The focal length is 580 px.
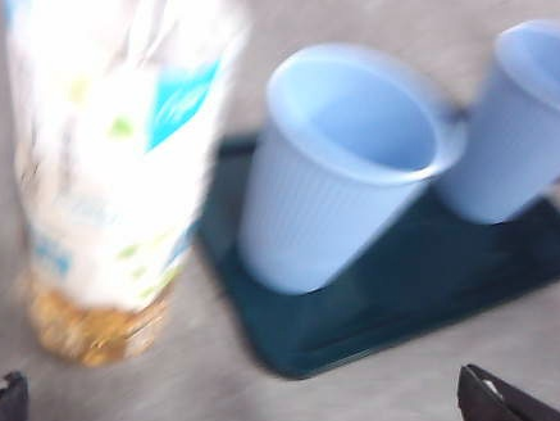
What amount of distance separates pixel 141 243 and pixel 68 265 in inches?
1.21

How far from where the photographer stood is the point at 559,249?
40.7cm

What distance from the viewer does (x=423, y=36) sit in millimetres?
552

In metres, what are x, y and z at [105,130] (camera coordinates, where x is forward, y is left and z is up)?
(0.155, 0.047, 0.021)

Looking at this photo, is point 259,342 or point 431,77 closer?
point 259,342

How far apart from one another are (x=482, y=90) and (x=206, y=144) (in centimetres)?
24.3

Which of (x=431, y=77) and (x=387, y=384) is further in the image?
(x=431, y=77)

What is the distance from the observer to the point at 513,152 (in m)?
0.356

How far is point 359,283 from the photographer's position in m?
0.337

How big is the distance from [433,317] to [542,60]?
180 millimetres

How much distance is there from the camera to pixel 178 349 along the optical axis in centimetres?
27.9

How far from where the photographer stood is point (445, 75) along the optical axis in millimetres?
520

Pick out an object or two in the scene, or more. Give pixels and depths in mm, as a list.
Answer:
- pale tea bottle (114, 155): 161 mm

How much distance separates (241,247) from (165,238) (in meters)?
0.124

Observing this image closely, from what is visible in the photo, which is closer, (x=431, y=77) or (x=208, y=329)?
(x=208, y=329)

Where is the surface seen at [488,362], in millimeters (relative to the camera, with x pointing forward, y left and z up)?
(332, -117, -86)

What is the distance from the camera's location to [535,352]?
0.347 metres

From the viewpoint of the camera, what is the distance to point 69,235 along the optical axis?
19.0cm
